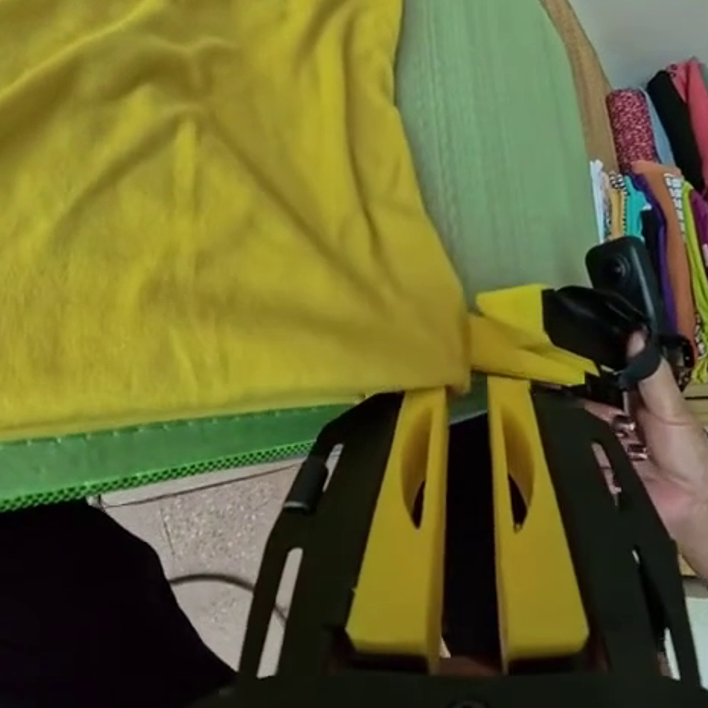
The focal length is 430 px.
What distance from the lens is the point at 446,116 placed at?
0.944 ft

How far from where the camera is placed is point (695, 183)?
909 mm

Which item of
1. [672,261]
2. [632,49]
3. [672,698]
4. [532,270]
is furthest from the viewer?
[632,49]

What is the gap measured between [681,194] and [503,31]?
494 millimetres

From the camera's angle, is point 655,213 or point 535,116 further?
point 655,213

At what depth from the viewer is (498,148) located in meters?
0.353

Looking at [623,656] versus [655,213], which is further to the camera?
[655,213]

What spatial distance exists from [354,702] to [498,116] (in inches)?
17.19

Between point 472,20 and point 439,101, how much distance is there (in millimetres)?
163

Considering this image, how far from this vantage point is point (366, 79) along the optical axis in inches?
8.33

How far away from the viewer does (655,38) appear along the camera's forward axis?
2.823 ft

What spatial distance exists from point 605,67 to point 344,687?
5.239 ft

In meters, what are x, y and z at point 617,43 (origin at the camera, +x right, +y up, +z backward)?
(0.705, 0.968, -0.929)

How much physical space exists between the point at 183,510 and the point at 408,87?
655 mm

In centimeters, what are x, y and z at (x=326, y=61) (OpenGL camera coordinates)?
(-2.2, 14.5, -19.1)

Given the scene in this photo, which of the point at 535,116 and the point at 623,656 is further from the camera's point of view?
the point at 535,116

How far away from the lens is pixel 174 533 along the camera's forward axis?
0.632m

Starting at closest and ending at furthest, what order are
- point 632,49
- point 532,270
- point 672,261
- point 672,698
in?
point 672,698, point 532,270, point 672,261, point 632,49

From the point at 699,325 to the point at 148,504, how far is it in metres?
0.978

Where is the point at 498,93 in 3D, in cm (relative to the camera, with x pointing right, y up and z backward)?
(12.8, 26.4, -37.0)

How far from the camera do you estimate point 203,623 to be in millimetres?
643

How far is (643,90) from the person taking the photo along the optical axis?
3.260ft

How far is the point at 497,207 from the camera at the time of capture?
0.335 m
